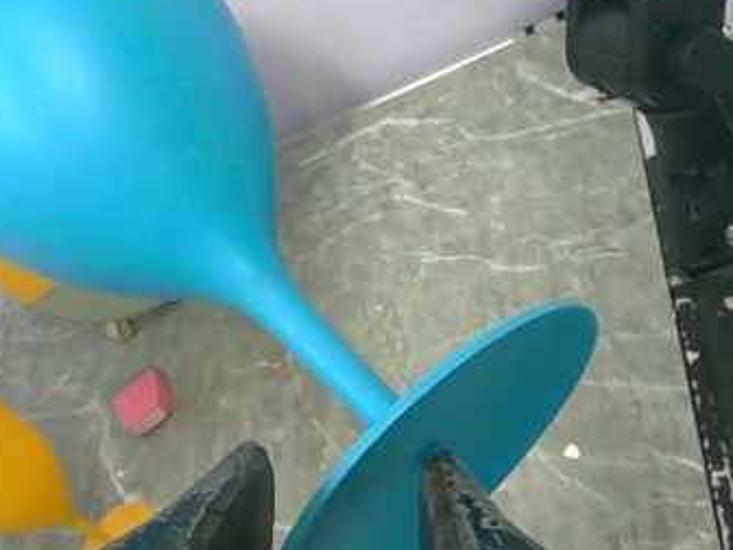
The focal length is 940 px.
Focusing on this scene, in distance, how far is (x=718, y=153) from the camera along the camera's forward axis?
0.592 m

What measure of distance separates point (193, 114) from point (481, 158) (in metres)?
0.596

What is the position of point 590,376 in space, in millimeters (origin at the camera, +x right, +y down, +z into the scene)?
(137, 63, 572)

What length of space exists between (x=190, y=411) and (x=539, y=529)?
13.23 inches

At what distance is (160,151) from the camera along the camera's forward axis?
0.178 meters

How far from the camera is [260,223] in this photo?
0.183 m

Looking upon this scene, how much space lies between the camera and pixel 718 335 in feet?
1.772

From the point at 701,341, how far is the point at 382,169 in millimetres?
360

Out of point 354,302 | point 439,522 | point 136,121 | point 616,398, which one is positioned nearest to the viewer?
point 439,522

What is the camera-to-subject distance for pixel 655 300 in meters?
0.583

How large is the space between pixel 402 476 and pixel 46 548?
2.234 ft

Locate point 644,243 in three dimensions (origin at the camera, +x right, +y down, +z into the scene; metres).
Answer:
(0.182, -0.020, 0.616)

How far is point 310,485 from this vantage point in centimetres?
63.6

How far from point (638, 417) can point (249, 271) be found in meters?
0.408

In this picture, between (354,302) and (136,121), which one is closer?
(136,121)

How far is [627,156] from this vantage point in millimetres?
677

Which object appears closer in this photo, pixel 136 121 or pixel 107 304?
pixel 136 121

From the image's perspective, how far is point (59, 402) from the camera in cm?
86.7

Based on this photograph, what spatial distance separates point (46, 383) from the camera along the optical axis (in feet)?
2.956

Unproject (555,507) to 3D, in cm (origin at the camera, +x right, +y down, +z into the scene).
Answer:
(10.8, 13.3, 52.7)

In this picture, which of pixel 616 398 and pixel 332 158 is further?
pixel 332 158

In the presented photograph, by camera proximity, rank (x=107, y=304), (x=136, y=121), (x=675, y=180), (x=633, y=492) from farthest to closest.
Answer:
(x=107, y=304) → (x=675, y=180) → (x=633, y=492) → (x=136, y=121)

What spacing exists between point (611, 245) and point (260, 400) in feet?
0.938
